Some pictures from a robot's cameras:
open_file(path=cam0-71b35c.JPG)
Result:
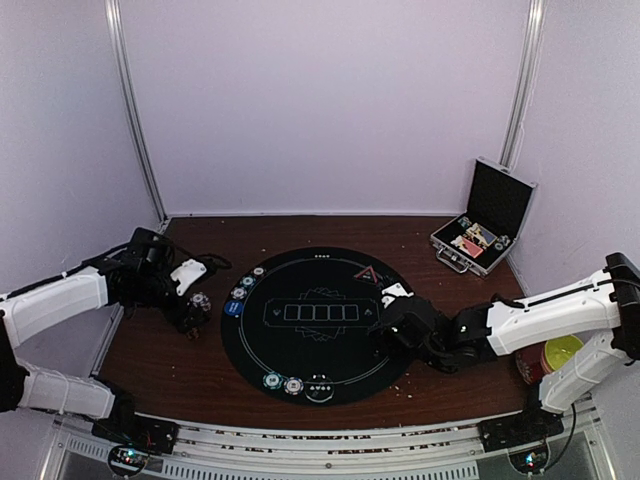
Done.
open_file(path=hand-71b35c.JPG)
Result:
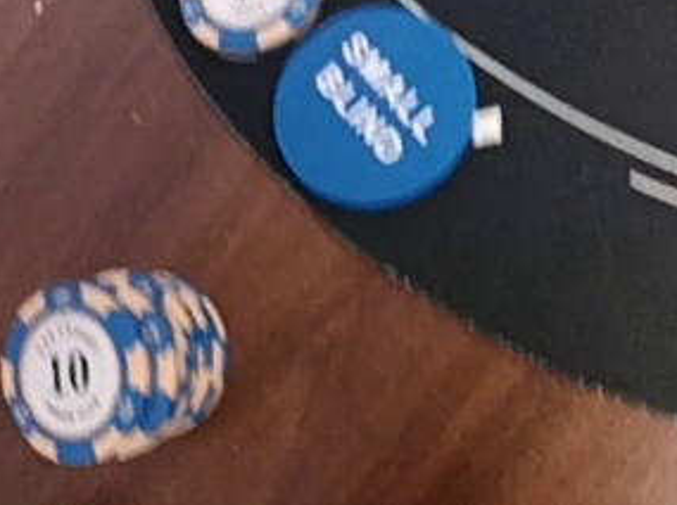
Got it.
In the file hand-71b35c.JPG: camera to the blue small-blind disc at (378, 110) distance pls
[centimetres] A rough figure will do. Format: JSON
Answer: {"value_cm": 18}
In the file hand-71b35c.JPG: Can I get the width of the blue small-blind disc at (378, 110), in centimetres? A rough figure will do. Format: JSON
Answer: {"value_cm": 5}
